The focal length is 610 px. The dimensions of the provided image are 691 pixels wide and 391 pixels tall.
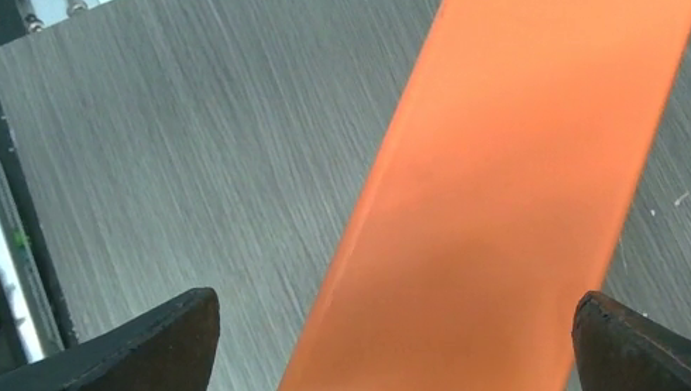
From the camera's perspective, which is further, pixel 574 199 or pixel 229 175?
pixel 229 175

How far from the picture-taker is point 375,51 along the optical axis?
13.99 inches

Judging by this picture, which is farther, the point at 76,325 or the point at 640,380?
the point at 76,325

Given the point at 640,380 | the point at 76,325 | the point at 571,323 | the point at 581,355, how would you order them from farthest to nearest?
the point at 76,325
the point at 571,323
the point at 581,355
the point at 640,380

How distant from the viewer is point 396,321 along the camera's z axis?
0.534ft

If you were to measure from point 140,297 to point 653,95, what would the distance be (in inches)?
10.99

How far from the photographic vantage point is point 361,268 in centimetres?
16.7

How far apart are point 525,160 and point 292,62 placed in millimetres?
219

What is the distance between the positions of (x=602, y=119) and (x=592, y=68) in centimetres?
1.5

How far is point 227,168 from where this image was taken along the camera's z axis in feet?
1.16

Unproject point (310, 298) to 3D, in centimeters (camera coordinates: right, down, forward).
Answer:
(-1.8, 5.6, 33.0)

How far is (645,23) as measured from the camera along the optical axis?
171mm

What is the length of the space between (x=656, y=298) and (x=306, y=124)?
21.3 cm

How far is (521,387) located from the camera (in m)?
0.15

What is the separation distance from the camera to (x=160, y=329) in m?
0.12

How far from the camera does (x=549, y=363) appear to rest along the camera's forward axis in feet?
0.51

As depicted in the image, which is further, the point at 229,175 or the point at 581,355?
the point at 229,175

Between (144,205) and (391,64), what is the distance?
16.0 cm

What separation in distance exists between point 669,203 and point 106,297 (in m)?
0.31

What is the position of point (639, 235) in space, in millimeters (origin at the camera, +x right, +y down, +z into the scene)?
(158, 21, 313)

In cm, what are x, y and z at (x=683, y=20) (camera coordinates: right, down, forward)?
(9.8, -5.1, 17.0)

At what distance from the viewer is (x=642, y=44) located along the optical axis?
170mm

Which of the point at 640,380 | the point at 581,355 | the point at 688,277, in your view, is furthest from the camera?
the point at 688,277
